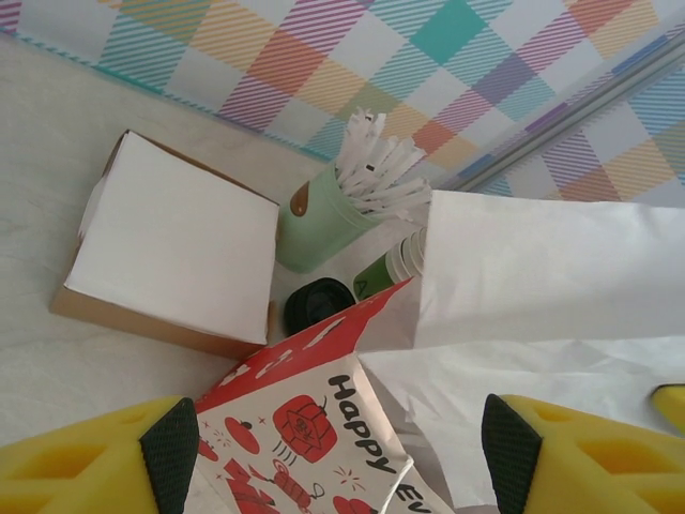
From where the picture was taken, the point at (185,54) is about 57.1 centimeters away.
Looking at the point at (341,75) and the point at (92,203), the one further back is the point at (341,75).
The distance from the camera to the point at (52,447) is 6.8 centimeters.
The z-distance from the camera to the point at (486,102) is 78.5 centimeters.
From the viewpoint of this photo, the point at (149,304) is 38.8 centimeters away.
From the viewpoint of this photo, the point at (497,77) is 73.3 centimeters away.
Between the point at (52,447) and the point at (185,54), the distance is 61.3 centimeters.
